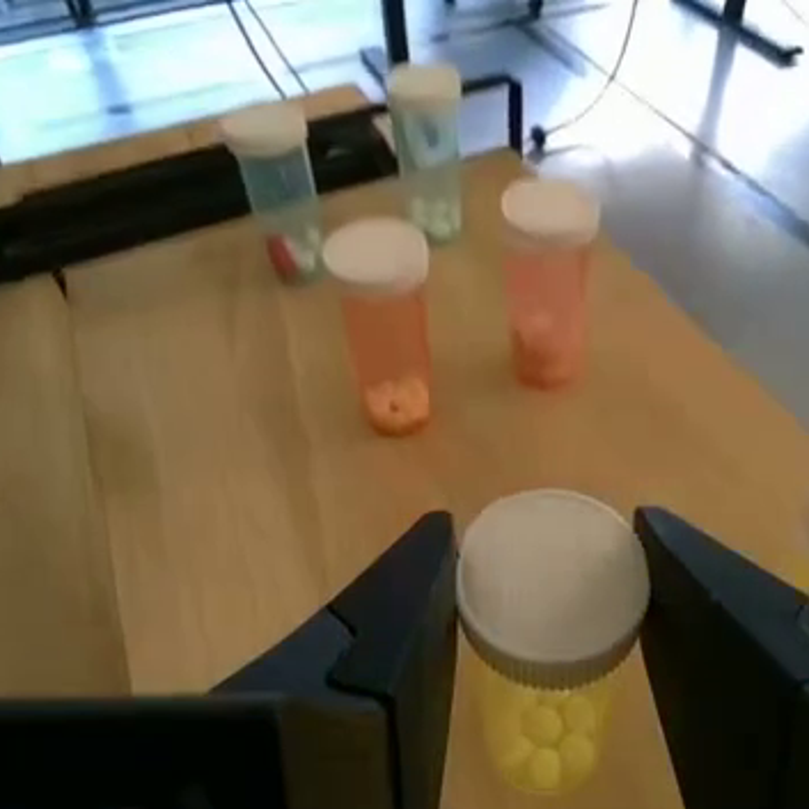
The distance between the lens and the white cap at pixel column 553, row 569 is 92 millimetres.
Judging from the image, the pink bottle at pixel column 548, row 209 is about 64 millimetres long.
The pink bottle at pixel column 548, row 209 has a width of 22 millimetres.
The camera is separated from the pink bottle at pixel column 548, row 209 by 197 millimetres.
